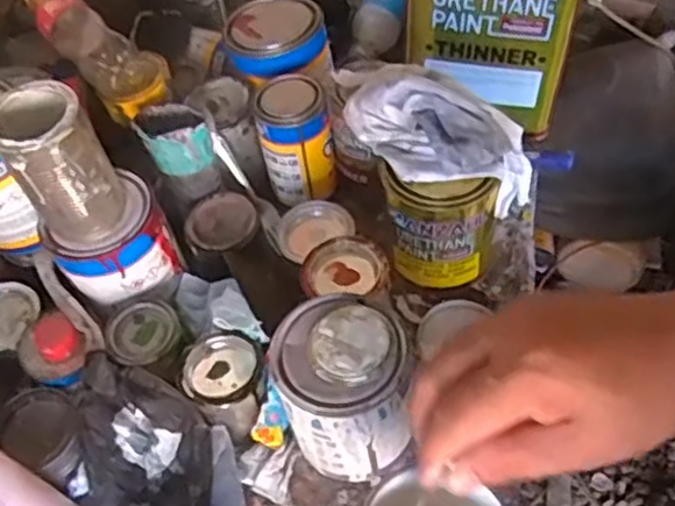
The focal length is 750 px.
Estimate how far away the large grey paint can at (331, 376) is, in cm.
59.9
